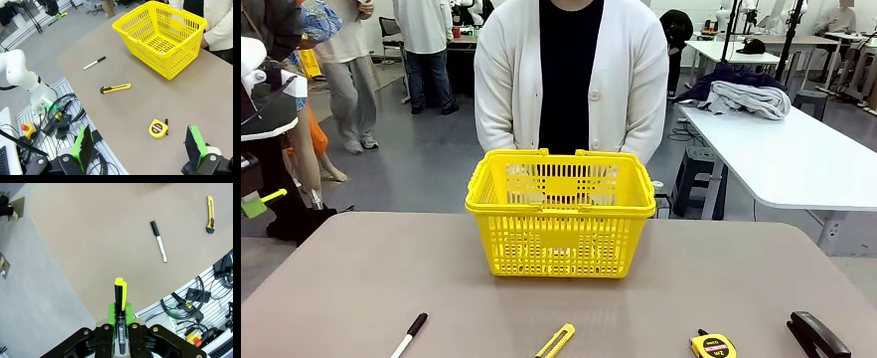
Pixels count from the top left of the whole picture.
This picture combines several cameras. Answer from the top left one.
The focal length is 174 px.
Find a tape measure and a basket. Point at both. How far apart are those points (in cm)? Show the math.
Tape measure: at (157, 128), depth: about 57.5 cm
Basket: at (184, 51), depth: about 62.7 cm
Gap in the image plane: about 29.0 cm
Depth gap = 62.7 - 57.5 = 5.2 cm
Straight-line distance = sqrt(gap in the image plane^2 + depth gap^2) = sqrt(29.0^2 + 5.2^2) = 29.5 cm
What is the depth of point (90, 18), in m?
3.217
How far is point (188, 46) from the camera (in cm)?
61.4
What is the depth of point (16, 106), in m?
2.192
